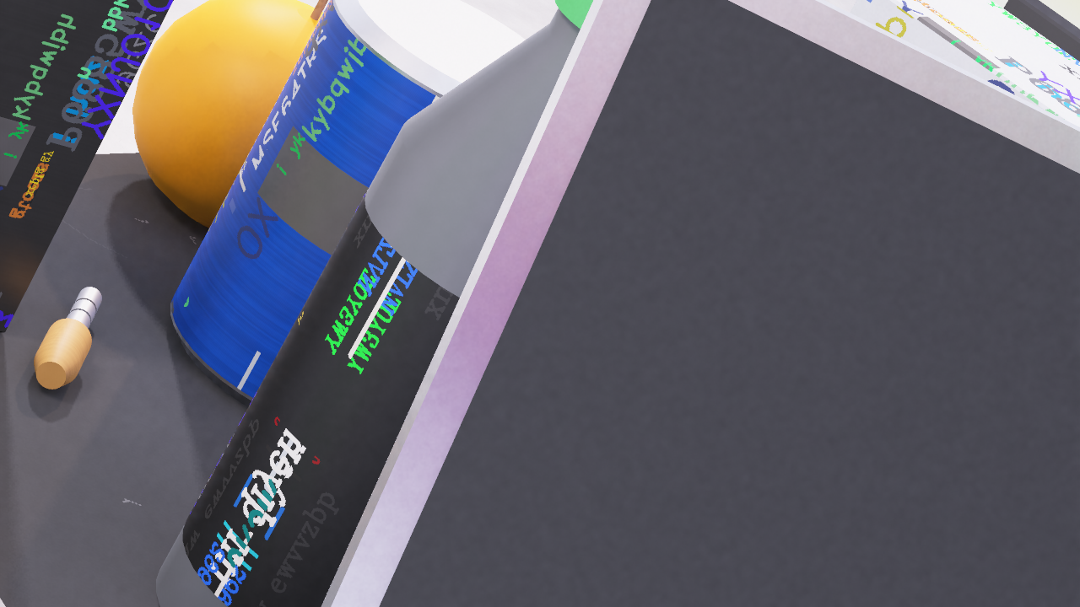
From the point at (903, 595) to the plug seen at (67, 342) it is 25 centimetres.
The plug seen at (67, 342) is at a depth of 79 centimetres.
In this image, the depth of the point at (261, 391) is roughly 71 centimetres.
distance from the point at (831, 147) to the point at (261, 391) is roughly 16 centimetres
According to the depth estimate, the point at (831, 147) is 63 centimetres from the camera.
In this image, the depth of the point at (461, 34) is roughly 83 centimetres.
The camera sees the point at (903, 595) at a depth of 64 centimetres.
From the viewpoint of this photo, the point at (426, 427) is 62 centimetres away.
